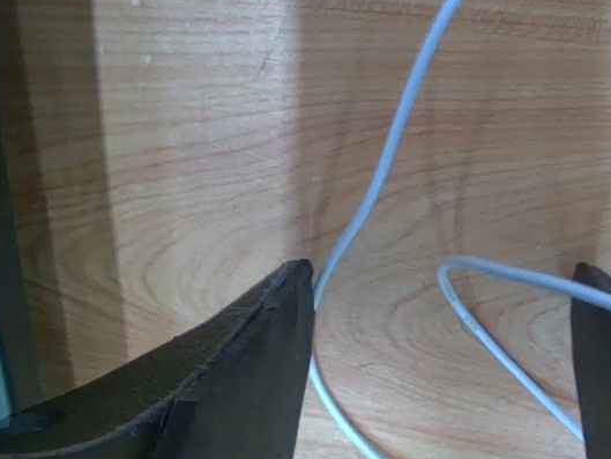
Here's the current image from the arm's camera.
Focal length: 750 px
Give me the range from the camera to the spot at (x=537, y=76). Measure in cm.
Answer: 12.7 centimetres
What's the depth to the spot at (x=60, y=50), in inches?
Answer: 5.8 inches
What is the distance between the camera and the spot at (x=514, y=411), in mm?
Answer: 165 millimetres
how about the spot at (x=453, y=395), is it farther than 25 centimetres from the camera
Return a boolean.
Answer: false
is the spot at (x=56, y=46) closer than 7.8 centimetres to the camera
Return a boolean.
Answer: false
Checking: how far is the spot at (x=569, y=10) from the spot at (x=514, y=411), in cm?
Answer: 9.0 centimetres
